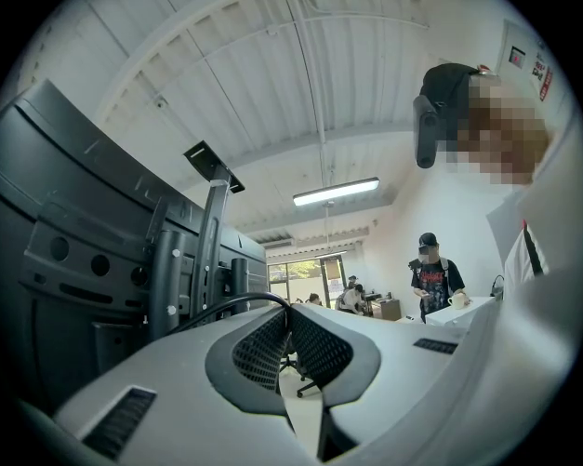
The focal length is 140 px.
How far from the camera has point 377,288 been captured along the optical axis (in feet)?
13.234

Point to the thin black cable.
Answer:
(218,306)

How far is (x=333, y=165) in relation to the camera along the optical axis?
76.52 inches

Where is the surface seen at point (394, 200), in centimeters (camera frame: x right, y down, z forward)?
(245.0, -76.8, 285.7)

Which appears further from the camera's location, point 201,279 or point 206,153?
point 206,153

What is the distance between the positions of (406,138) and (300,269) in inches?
173.21

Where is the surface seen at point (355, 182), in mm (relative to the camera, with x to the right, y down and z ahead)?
(862, -675, 1733)

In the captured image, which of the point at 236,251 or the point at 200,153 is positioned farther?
the point at 236,251

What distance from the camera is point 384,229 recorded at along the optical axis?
11.703 ft

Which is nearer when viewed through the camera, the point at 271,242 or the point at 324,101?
the point at 324,101

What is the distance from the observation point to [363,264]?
452.4cm

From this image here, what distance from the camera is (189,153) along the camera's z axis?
1.256 ft

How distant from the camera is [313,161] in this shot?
6.114 feet

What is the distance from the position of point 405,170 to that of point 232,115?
9.297 ft

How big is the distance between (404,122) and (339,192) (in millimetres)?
1295

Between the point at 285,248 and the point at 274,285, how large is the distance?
139.2 centimetres

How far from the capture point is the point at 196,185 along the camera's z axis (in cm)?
169.0

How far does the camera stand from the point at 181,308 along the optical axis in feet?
0.717
